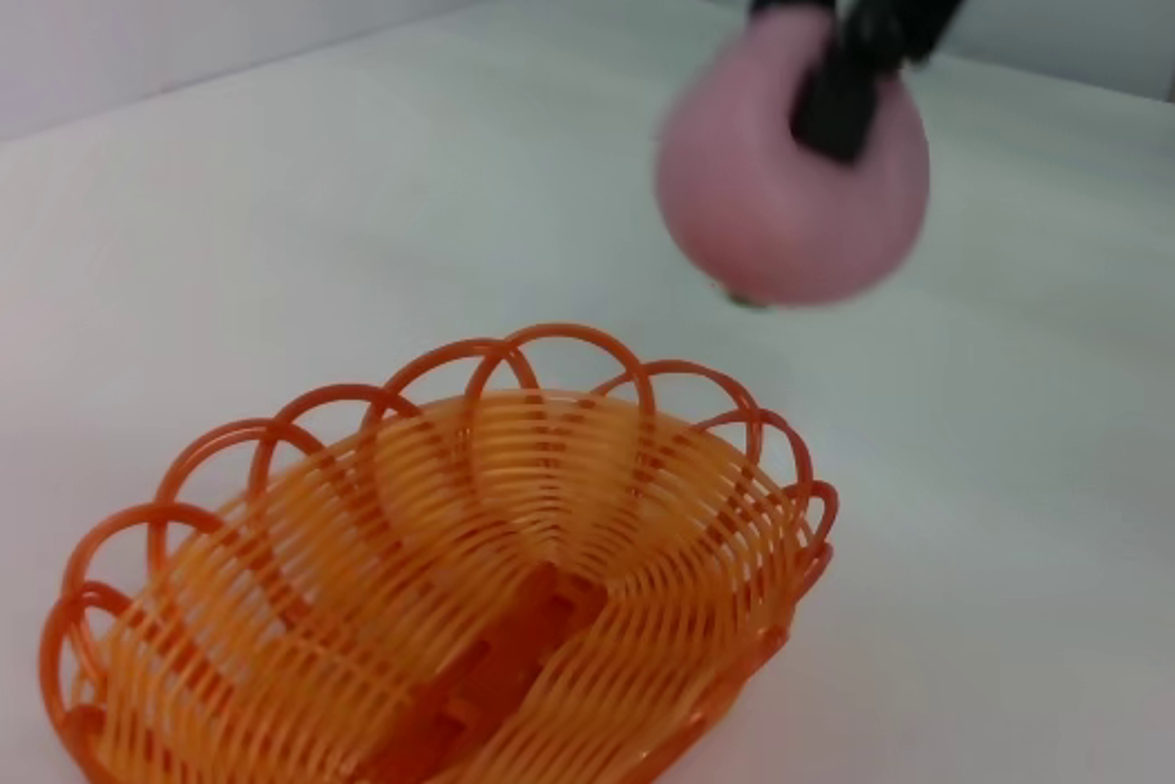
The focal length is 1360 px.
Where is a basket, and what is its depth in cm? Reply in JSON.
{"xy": [445, 593], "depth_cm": 28.0}
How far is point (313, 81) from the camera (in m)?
0.60
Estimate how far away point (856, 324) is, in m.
0.45
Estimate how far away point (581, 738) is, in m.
0.25
